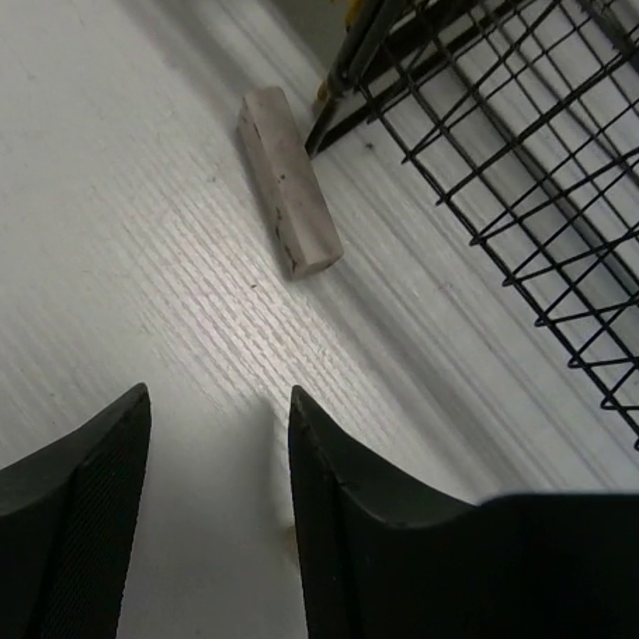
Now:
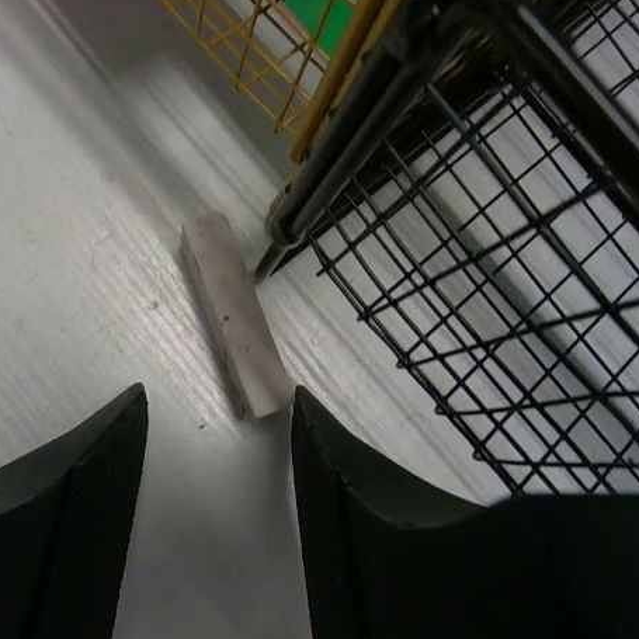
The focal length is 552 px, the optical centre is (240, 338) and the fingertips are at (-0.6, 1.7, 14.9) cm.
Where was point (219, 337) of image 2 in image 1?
[273, 199]
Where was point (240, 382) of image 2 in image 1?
[294, 234]
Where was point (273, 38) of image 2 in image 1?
out of view
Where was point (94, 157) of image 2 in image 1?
[159, 47]
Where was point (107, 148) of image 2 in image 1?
[170, 40]
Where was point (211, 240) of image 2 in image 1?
[269, 109]
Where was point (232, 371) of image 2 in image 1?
[285, 229]
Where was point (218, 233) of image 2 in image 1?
[275, 104]
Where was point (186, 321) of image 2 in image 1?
[240, 194]
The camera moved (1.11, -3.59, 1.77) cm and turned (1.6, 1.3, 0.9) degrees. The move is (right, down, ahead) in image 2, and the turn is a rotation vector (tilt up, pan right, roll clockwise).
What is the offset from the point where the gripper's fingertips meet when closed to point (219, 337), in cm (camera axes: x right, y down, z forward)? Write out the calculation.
In image 1: (273, 199)
Lens distortion: small
With the camera's turn undone = (273, 199) rotated by (-1.6, -1.3, -0.9) degrees = (258, 215)
Disparity in y = 215 − 337 = -122 px
Pixels from centre = 215 − 338 = -123 px
Depth = (focal length × move down − pixels from centre × move ahead) ÷ disparity = (552 × (-3.59) − (-123) × 1.77) ÷ (-122) = (-1981.68 − (-217.71)) ÷ (-122) = -1763.97 ÷ (-122) = 14.5 cm
Right of the camera = (x − centre x) × depth ÷ focal length = (219 − 240) × 14.5 ÷ 552 = -0.6 cm
Down from the camera = (y − centre y) × depth ÷ focal length = (337 − 338) × 14.5 ÷ 552 = 0.0 cm
Offset = (right, down, depth) − fingertips = (-0.6, 0.0, 14.5) − (-0.6, 1.7, 14.9) = (0.0, -1.7, -0.4) cm
Between the fingers? maybe
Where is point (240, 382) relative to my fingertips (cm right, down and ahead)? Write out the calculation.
In image 1: (294, 234)
Lens distortion: small
With the camera's turn undone = (294, 234) rotated by (-1.6, -1.3, -0.9) degrees = (280, 249)
Disparity in y = 249 − 382 = -133 px
Pixels from centre = 249 − 338 = -89 px
Depth = (focal length × move down − pixels from centre × move ahead) ÷ disparity = (552 × (-3.59) − (-89) × 1.77) ÷ (-133) = (-1981.68 − (-157.53)) ÷ (-133) = -1824.15 ÷ (-133) = 13.7 cm
Right of the camera = (x − centre x) × depth ÷ focal length = (240 − 240) × 13.7 ÷ 552 = 0.0 cm
Down from the camera = (y − centre y) × depth ÷ focal length = (382 − 338) × 13.7 ÷ 552 = 1.1 cm
Offset = (right, down, depth) − fingertips = (0.0, 1.1, 13.7) − (-0.6, 1.7, 14.9) = (0.6, -0.6, -1.2) cm
Between the fingers? maybe
